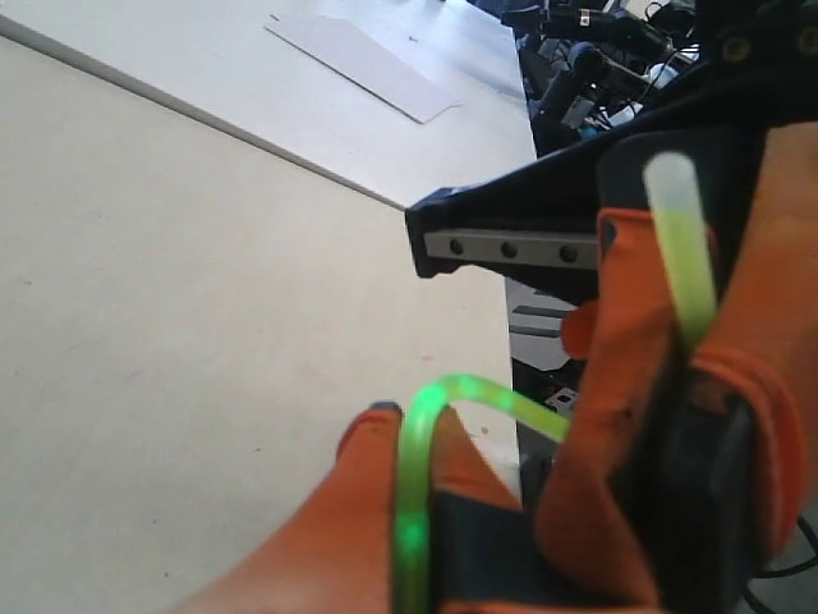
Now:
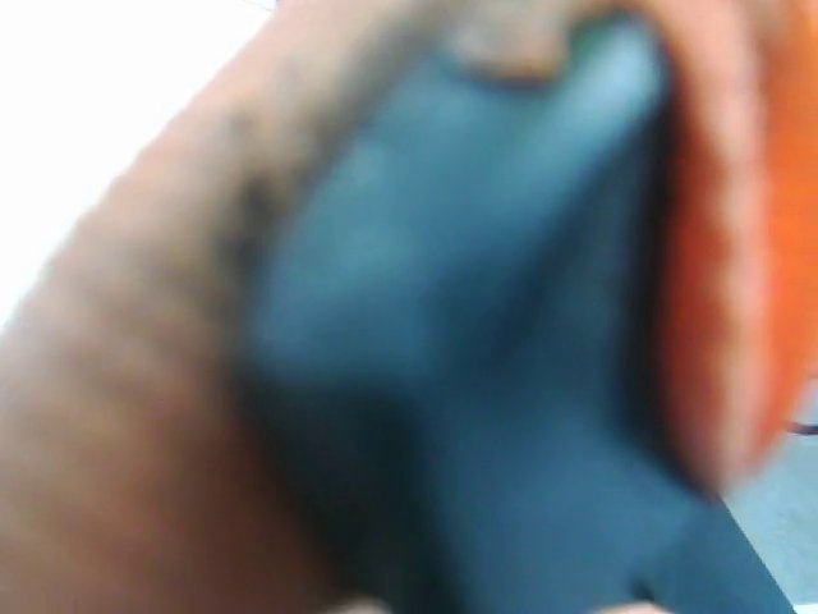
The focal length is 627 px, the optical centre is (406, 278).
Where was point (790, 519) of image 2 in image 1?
out of view
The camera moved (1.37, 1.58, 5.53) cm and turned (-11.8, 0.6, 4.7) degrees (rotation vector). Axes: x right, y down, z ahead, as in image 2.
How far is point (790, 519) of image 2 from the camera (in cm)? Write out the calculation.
Same point in image 1: out of view, so can't triangulate
Depth by eye ≈ 127.4 cm
